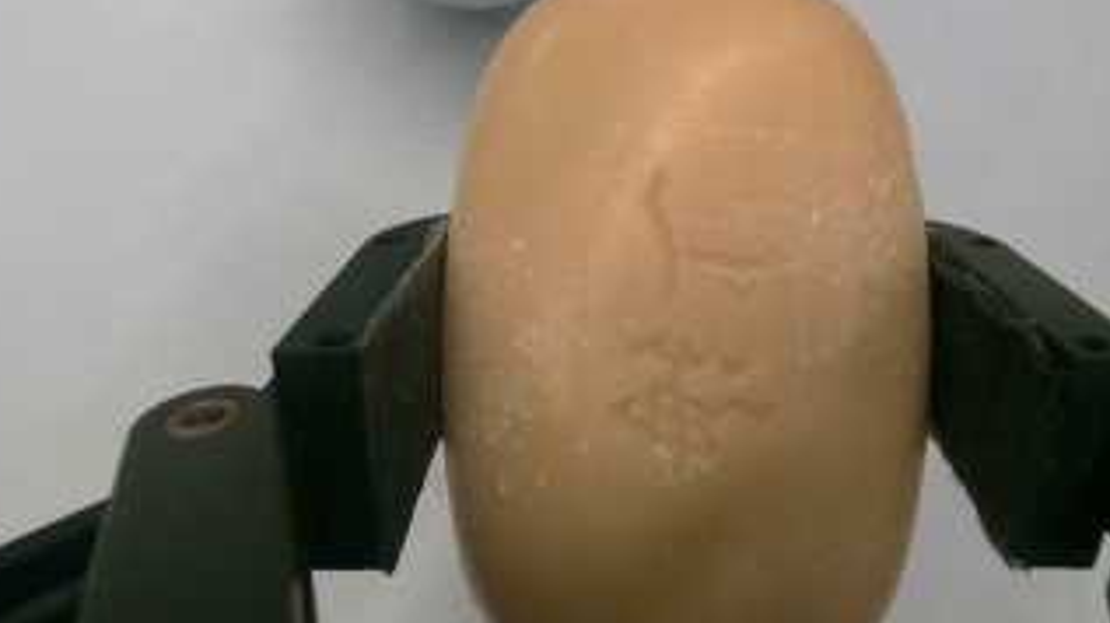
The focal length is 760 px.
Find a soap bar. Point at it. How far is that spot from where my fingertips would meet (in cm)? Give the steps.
Where the fingertips would meet: pixel (664, 258), depth ≈ 10.8 cm
Soap bar: pixel (688, 292), depth ≈ 8.1 cm
Ahead = object depth - fingertip depth = 8.1 - 10.8 = -2.7 cm
Right of the fingertips ≈ 0.1 cm
Down from the fingertips ≈ 0.5 cm
Straight-line distance = √(ahead² + right² + down²) = √((-2.7)² + 0.1² + 0.5²) = 2.7 cm
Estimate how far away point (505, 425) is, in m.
0.08
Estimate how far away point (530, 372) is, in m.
0.08
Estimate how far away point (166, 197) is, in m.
0.21
